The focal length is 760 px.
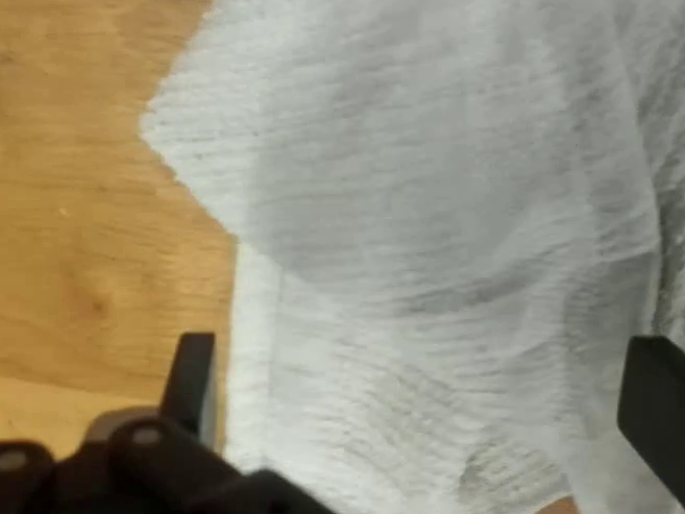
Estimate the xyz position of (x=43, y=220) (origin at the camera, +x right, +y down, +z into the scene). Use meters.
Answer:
(-0.094, -0.012, 0.233)

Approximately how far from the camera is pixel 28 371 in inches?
10.06

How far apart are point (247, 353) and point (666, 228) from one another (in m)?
0.121

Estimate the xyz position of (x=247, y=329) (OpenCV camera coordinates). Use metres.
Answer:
(-0.029, 0.022, 0.230)

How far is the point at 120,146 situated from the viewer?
0.723 feet

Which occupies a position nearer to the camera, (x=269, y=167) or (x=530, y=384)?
(x=269, y=167)

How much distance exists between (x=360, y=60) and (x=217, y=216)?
52 millimetres

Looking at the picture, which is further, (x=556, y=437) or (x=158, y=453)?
(x=556, y=437)

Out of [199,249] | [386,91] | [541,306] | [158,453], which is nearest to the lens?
[158,453]

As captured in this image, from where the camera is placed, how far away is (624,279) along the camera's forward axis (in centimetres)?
20.0

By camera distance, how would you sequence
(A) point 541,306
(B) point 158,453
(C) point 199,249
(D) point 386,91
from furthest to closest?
(C) point 199,249
(A) point 541,306
(D) point 386,91
(B) point 158,453

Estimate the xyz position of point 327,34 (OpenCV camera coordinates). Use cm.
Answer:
(-0.4, -5.1, 17.5)

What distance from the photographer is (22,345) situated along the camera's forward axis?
0.252 meters

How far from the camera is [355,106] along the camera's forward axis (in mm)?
180

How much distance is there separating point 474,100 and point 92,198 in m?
0.118

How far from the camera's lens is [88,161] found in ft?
0.734

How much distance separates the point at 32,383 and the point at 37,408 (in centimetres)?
1.0

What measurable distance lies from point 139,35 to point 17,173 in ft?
0.198

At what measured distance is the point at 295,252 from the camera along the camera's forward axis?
195 millimetres

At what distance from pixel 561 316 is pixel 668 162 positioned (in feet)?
0.150

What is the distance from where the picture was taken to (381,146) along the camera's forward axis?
0.183m

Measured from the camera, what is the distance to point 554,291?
0.661ft

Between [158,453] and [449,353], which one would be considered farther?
[449,353]
